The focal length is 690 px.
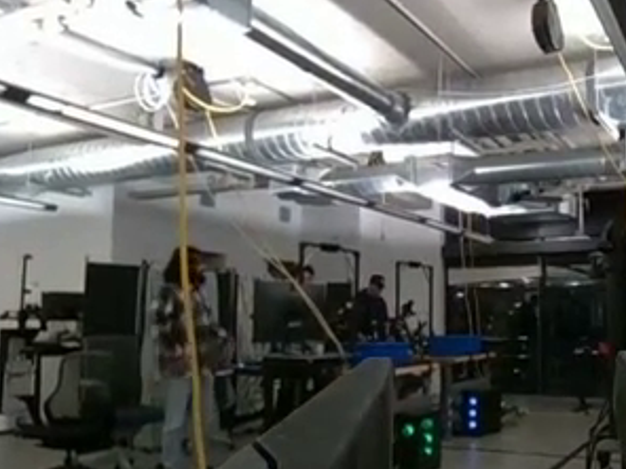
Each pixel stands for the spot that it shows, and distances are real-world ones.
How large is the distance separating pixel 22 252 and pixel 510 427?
460.5cm

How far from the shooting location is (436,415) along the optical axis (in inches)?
208.83

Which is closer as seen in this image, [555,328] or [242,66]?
[242,66]

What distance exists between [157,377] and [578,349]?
356.8 cm

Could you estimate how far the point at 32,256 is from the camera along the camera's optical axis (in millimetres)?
6431

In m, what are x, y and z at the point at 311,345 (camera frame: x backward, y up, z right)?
(-4.808, -0.772, 0.009)

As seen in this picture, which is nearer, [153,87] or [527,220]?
[153,87]

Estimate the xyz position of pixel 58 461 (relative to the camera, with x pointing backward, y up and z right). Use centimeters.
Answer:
(-545.6, -170.8, -187.1)

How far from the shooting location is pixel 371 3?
3.950 metres

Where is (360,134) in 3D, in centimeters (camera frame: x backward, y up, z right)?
(-510.1, 73.9, 36.7)

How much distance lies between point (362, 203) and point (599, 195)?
2101 mm

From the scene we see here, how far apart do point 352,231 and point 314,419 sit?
19.978 feet

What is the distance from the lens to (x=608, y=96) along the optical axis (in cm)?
416.8

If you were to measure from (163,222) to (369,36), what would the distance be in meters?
2.921

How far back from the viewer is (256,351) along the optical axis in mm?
4606

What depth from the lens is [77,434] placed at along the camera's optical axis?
16.131ft

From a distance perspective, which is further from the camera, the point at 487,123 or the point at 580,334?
the point at 580,334

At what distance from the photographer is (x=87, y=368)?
5.141 metres

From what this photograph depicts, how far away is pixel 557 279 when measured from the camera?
590.4cm

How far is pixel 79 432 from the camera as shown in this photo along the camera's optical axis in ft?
16.136

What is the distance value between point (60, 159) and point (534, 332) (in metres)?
4.256
